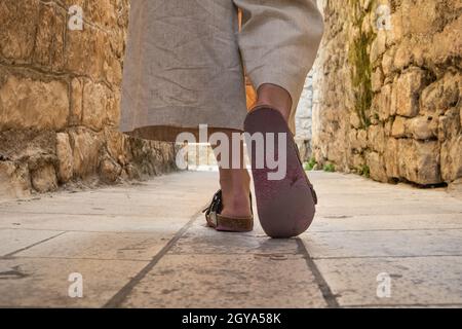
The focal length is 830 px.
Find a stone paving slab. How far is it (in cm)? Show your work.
Position in the image: (227, 283)
Endpoints: (137, 285), (315, 283)
Span in the image = √((315 - 137)² + (285 - 283)²) = 178 px
Actual span ≈ 30.2 cm
Distance = focal length × actual span / span in the image = 830 × 30.2 / 178 = 140.8 cm
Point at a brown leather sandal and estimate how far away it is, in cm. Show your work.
Position in the image: (286, 191)
Endpoints: (263, 106), (293, 235)
Span in the image = √((293 - 263)² + (235 - 106)²) = 132 px
Actual span ≈ 27.4 cm
Distance = focal length × actual span / span in the image = 830 × 27.4 / 132 = 172.3 cm
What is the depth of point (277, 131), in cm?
169.1
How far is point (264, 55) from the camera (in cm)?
174.7
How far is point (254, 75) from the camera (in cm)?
175.6
